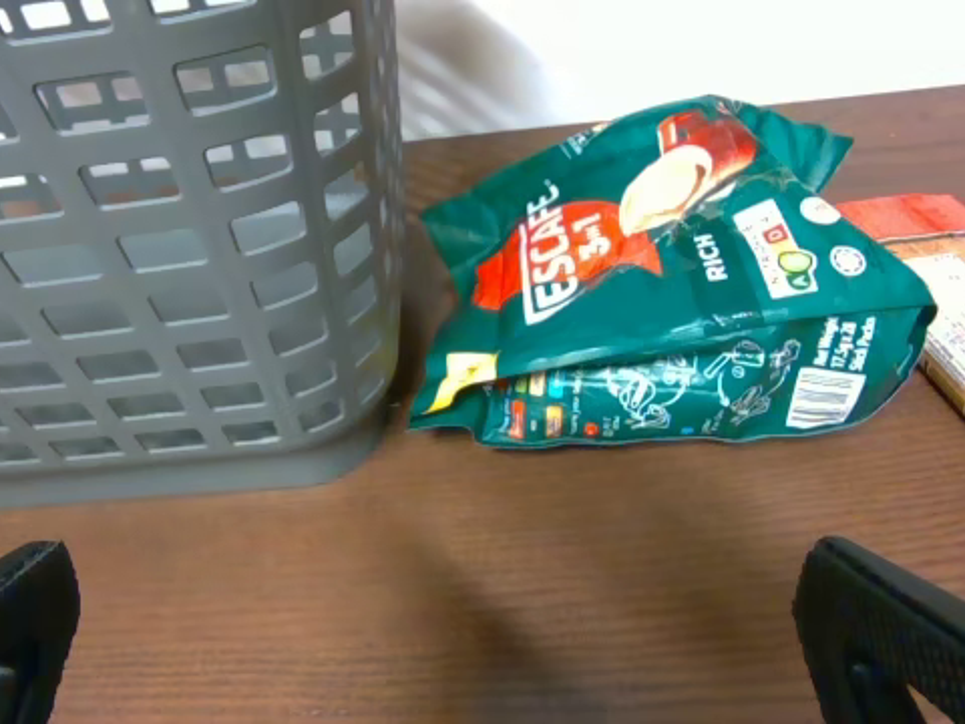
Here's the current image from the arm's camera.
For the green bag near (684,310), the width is 233 mm.
